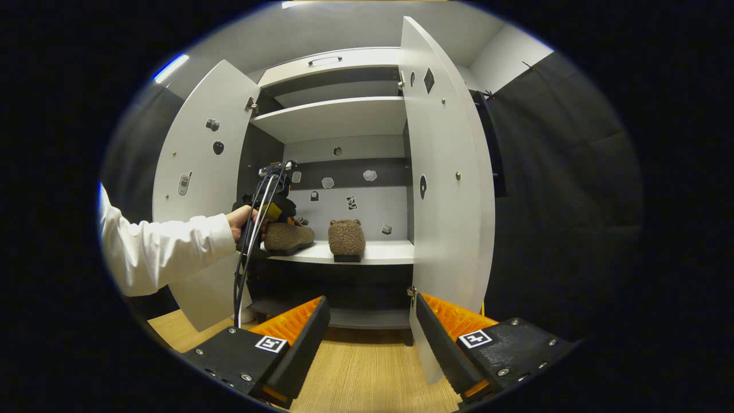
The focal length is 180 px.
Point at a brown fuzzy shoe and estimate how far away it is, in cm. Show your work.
Location: (347, 242)
Edges: (328, 240), (365, 240)
Apparent span = 365 - 328 = 37 px
True span ≈ 7.7 cm
Distance from the camera = focal length * true span / apparent span = 180 * 7.7 / 37 = 37.5 cm
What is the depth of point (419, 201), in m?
0.33
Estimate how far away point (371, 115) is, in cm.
49.4
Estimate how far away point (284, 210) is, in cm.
39.7
